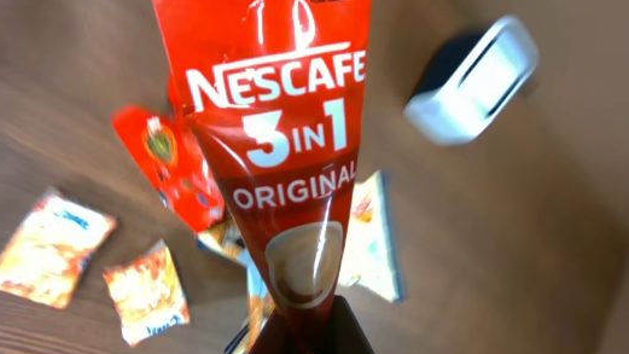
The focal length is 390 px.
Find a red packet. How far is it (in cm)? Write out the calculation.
Location: (162, 145)
Edge pixels: (136, 106), (213, 222)
Span in the image = sqrt((213 - 136)**2 + (222 - 106)**2) = 139 px
Actual span ~ 10.8 cm
Depth = focal length * actual span / span in the image = 390 * 10.8 / 139 = 30.3 cm
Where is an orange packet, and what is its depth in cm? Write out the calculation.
Location: (143, 282)
Edge pixels: (134, 259), (159, 331)
Span in the image = sqrt((159 - 134)**2 + (331 - 259)**2) = 76 px
Actual span ~ 6.2 cm
Depth = focal length * actual span / span in the image = 390 * 6.2 / 76 = 31.8 cm
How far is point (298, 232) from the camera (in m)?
0.072
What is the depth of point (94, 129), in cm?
30.5
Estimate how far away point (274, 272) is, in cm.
7.4
